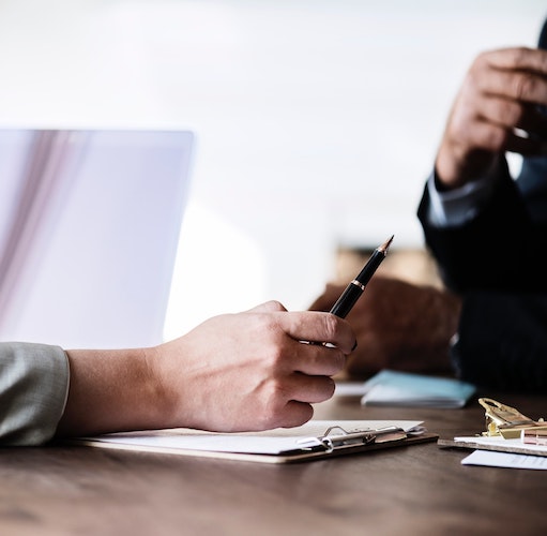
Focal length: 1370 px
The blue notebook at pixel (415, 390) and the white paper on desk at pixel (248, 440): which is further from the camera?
the blue notebook
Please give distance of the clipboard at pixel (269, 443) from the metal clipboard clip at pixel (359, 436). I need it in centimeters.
7.7 centimeters
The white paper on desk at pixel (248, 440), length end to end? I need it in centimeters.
27.7 centimeters
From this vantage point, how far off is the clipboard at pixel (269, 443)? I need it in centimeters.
110.9 centimeters
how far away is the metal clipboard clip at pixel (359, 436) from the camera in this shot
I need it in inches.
44.5 inches
